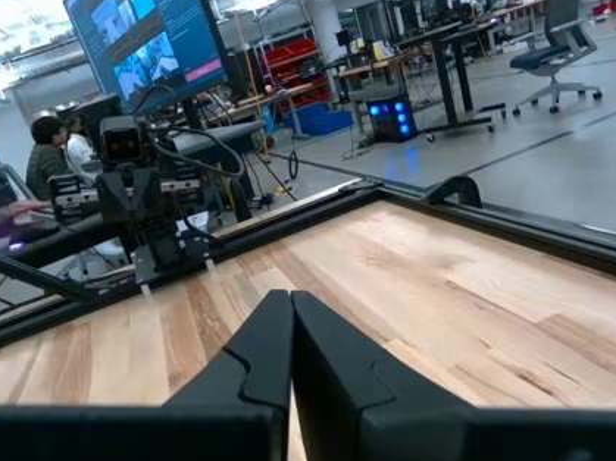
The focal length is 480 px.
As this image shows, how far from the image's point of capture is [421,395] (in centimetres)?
6.4

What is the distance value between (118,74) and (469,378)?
4.327 ft

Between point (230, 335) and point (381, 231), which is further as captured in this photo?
point (381, 231)

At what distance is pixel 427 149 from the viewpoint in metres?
4.604

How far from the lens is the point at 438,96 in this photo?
5.718m

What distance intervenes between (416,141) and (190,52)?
4157mm

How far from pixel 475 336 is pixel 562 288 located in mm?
98

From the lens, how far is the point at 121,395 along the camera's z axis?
468mm

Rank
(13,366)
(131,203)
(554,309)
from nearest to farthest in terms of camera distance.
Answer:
(554,309) → (131,203) → (13,366)

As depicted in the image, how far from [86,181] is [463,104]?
5.179 m

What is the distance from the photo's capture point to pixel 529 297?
45.4 cm

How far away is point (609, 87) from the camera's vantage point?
4805 millimetres

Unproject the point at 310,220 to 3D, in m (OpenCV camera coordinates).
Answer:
(0.003, -0.016, 0.808)

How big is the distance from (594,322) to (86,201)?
0.519 m

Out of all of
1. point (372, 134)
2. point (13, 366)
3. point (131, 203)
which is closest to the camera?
point (131, 203)

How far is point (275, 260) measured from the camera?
0.702 meters

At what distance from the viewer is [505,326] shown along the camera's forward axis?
1.393ft

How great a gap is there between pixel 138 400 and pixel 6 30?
5216 millimetres

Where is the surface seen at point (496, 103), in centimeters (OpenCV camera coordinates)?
(189.7, -129.8, 513.0)

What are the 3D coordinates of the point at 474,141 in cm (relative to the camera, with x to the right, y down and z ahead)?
(144.7, -78.5, 442.2)

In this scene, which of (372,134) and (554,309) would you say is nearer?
(554,309)

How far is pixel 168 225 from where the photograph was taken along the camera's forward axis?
0.726 meters

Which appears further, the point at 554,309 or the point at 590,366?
the point at 554,309
